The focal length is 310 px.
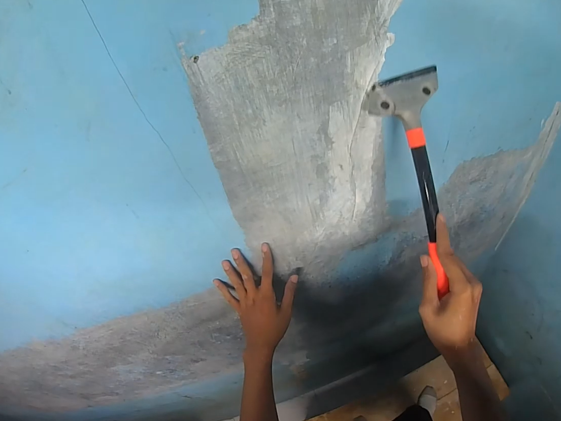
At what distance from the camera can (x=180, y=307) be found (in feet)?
1.791

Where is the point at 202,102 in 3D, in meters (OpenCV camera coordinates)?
(-0.079, -0.105, 0.289)

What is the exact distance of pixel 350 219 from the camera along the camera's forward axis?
20.39 inches

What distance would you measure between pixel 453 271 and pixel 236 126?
0.292 m

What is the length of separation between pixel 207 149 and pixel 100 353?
0.584 m

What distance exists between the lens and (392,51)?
1.000 ft

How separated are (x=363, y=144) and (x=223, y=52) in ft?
0.741

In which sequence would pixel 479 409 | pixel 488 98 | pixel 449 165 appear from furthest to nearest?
pixel 449 165 → pixel 488 98 → pixel 479 409

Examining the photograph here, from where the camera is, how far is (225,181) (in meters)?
0.375

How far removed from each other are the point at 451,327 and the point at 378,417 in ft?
4.191

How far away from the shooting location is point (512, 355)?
1.108m

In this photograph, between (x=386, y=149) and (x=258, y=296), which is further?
(x=258, y=296)

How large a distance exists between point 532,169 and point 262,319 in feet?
2.638

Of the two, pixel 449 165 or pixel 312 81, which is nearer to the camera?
pixel 312 81

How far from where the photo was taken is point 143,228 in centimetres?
37.8

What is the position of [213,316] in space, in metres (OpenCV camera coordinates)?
(-0.140, 0.216, 0.605)

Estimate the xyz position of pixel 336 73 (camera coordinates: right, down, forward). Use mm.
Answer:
(58, -148, 309)

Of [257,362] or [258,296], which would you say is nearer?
[257,362]

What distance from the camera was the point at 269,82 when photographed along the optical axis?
29.7 centimetres

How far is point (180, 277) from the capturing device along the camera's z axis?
0.482 m

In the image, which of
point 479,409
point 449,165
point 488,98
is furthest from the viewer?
point 449,165

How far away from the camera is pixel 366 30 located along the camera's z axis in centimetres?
27.8

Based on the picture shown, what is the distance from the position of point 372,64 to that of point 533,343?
138.1 cm
